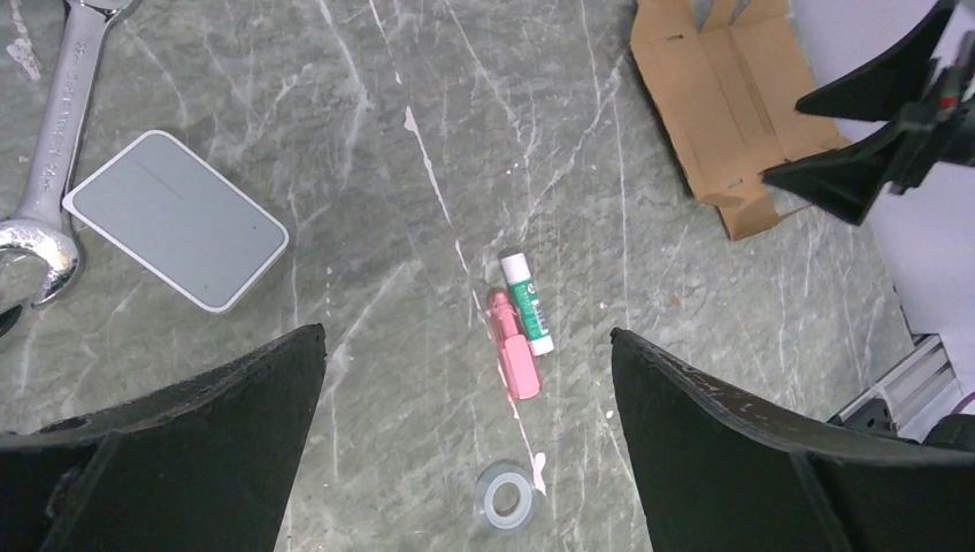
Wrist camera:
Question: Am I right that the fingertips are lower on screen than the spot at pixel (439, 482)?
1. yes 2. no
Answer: 2

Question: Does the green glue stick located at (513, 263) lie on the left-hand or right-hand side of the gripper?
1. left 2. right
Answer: 2

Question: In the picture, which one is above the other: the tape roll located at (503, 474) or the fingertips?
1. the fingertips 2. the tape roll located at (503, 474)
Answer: 1

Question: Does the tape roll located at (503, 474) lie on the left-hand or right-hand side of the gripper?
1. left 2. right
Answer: 2

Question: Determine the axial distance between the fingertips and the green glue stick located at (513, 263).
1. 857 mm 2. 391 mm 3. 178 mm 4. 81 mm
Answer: 3

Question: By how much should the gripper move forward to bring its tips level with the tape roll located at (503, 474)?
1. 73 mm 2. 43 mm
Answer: 2

